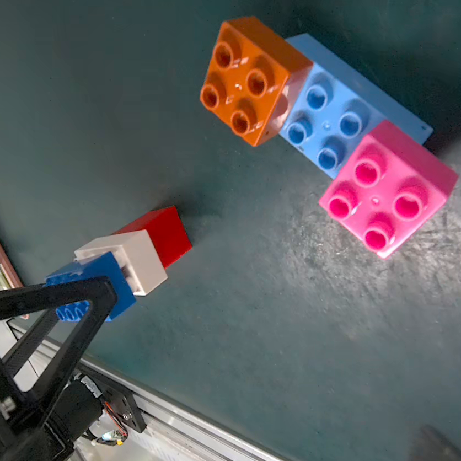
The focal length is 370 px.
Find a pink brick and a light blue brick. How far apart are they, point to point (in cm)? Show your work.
Pink brick: pixel (393, 185), depth ≈ 12.4 cm
Light blue brick: pixel (341, 107), depth ≈ 14.3 cm
Gap across the image ≈ 3.3 cm
Depth gap = 14.3 - 12.4 = 1.9 cm
Straight-line distance = √(gap across the image² + depth gap²) = √(3.3² + 1.9²) = 3.8 cm
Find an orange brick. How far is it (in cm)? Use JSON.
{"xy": [257, 70], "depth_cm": 13.1}
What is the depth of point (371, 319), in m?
0.200
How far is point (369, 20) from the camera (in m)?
0.141
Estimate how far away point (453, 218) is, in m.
0.153
